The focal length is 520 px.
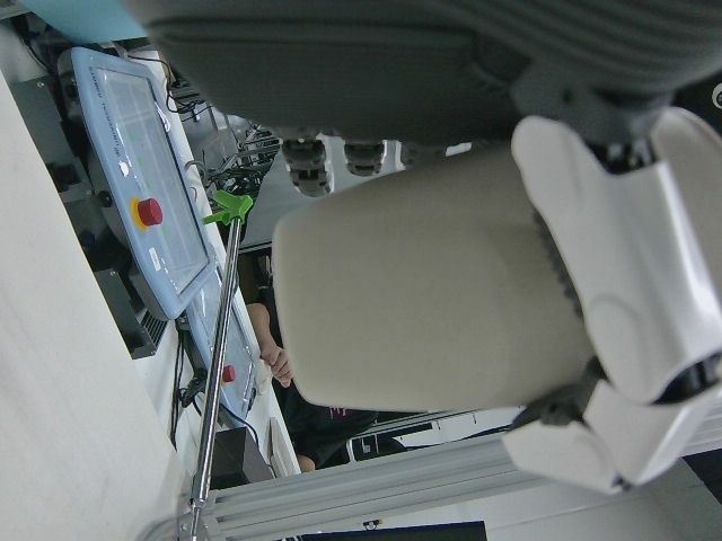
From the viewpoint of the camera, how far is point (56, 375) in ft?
1.289

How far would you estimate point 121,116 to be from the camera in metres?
0.574

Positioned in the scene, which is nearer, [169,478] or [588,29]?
[588,29]

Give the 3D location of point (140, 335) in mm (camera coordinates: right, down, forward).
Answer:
(-252, 76, 592)

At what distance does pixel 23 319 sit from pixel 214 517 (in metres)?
0.307

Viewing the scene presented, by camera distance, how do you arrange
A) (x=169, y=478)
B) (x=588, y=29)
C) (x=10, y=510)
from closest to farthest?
(x=588, y=29)
(x=10, y=510)
(x=169, y=478)

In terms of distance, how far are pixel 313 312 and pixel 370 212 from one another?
0.026 metres

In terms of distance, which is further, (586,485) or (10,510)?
(10,510)

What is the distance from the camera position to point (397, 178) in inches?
4.79

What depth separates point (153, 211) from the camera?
0.550 m

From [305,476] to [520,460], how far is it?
1.694 feet

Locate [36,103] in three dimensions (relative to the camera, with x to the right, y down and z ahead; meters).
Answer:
(-0.316, -0.160, 0.503)

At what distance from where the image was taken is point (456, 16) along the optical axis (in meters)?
0.067

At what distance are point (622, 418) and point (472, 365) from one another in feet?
0.097

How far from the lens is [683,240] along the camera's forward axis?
73 mm

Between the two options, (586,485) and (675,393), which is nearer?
(675,393)

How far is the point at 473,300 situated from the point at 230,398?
2.898 ft

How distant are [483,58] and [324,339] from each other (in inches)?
2.65

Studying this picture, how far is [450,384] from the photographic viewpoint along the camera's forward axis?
0.360 ft

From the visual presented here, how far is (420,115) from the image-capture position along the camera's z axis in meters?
0.093

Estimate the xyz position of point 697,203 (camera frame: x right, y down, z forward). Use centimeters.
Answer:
(6.1, -1.2, 9.4)

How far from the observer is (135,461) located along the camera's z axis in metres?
0.479

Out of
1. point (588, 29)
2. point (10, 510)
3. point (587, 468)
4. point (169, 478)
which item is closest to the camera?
point (588, 29)
